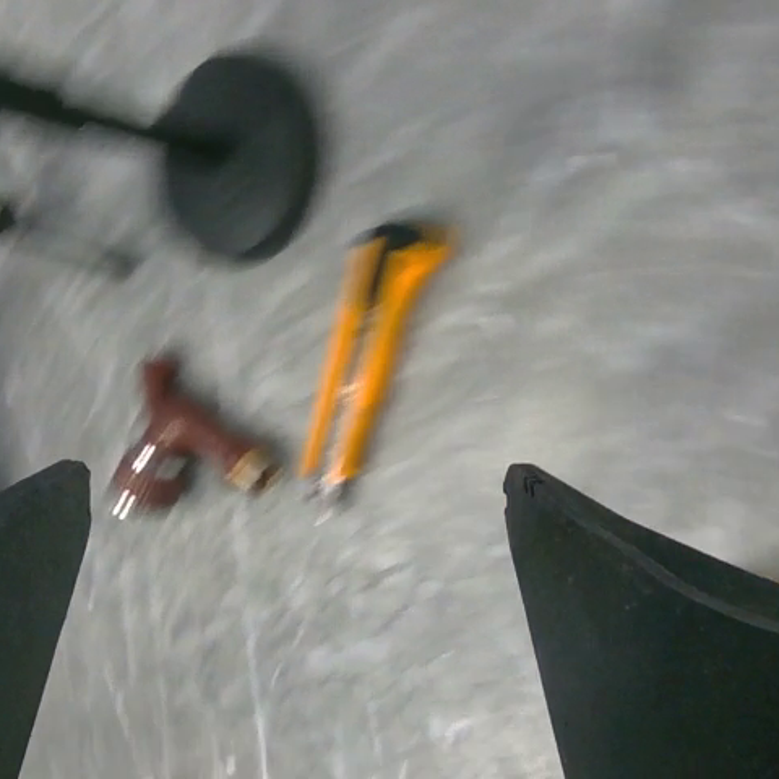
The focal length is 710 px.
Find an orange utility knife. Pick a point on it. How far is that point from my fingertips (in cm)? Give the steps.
Where the fingertips would meet: at (293, 474), depth ~ 14.9 cm
Orange utility knife: at (401, 250), depth ~ 30.0 cm
Ahead = object depth - fingertip depth = 30.0 - 14.9 = 15.1 cm
Right of the fingertips ~ 4.0 cm
Down from the fingertips ~ -7.6 cm
Total distance = sqrt(ahead**2 + right**2 + down**2) = sqrt(15.1**2 + 4.0**2 + (-7.6)**2) = 17.4 cm
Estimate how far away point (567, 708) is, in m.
0.110
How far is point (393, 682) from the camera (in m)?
0.333
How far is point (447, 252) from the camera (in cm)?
30.4
